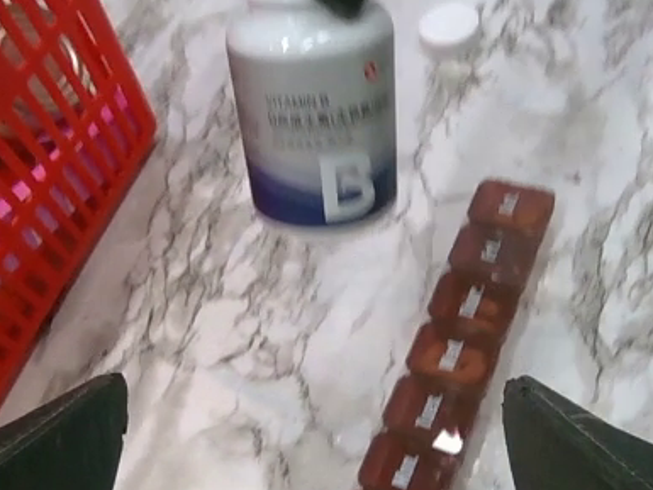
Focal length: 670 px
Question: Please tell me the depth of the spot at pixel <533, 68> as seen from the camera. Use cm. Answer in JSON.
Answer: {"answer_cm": 41.0}

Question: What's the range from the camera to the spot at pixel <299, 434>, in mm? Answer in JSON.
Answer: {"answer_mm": 325}

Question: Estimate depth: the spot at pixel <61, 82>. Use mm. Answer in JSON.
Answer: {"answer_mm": 376}

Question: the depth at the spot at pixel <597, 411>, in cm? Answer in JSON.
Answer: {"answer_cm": 29.3}

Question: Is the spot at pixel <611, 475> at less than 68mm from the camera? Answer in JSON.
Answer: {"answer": false}

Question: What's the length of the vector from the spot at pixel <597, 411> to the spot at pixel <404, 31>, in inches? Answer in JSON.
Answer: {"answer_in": 11.1}

